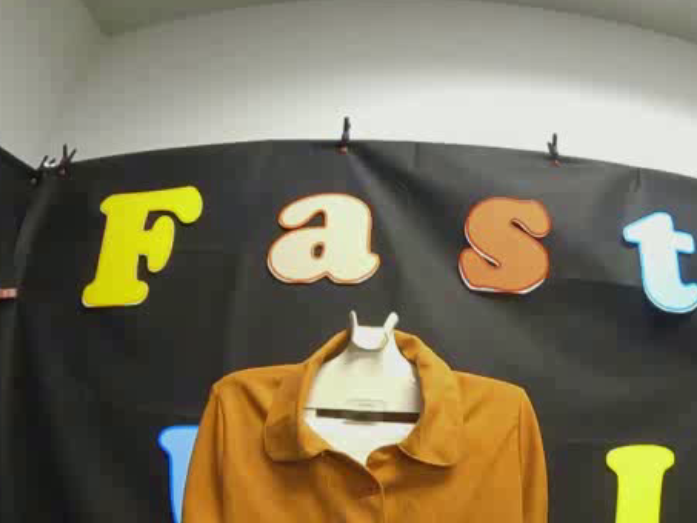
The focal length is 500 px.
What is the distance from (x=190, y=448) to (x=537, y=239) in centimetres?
85.2

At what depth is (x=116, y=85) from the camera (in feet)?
4.729

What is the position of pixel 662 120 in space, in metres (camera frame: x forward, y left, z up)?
(1.225, -0.855, 0.537)

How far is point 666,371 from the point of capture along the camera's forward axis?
2.921 feet

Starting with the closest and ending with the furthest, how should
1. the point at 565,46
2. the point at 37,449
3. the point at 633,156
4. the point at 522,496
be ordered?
1. the point at 522,496
2. the point at 37,449
3. the point at 633,156
4. the point at 565,46

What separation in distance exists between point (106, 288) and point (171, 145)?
48.0cm

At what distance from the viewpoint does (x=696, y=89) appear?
4.260 ft

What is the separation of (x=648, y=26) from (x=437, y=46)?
844 millimetres

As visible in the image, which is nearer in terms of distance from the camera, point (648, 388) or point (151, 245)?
point (648, 388)

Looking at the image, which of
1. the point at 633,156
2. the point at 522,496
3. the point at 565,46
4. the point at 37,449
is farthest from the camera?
the point at 565,46

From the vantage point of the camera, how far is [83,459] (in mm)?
862

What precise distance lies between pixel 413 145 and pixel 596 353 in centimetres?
66.4

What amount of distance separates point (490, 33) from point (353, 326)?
129.2 centimetres

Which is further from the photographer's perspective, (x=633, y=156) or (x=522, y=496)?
(x=633, y=156)

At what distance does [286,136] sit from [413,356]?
2.827ft

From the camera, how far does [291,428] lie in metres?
0.501

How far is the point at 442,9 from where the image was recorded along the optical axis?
1455 millimetres

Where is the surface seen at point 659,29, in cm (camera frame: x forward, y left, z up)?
(143.7, -102.6, 109.4)

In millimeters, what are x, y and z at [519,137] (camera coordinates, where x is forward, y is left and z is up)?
(1191, -402, 375)

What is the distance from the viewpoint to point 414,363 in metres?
0.560

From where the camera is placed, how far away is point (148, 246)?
1.058 meters

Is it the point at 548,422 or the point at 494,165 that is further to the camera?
the point at 494,165

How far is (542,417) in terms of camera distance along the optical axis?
0.881 m
